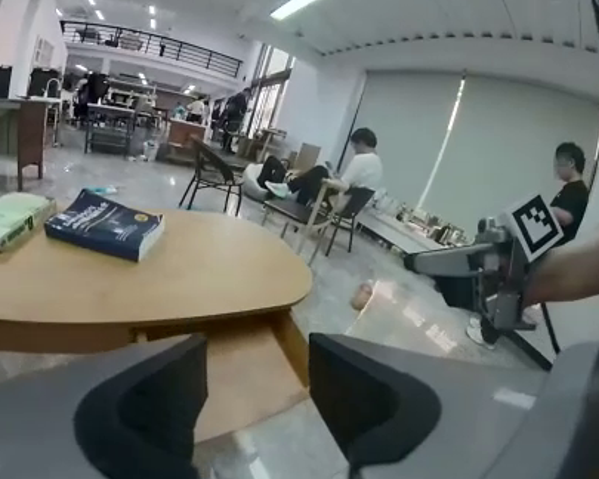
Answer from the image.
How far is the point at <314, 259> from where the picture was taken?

Around 6.3 ft

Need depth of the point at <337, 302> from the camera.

Around 4.8 ft

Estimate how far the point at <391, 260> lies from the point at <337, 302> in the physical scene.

Around 5.1 ft

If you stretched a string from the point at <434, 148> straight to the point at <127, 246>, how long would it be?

Around 11.4 ft

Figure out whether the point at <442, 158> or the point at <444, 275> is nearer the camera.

The point at <444, 275>

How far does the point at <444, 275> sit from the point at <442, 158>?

Around 10.4 ft

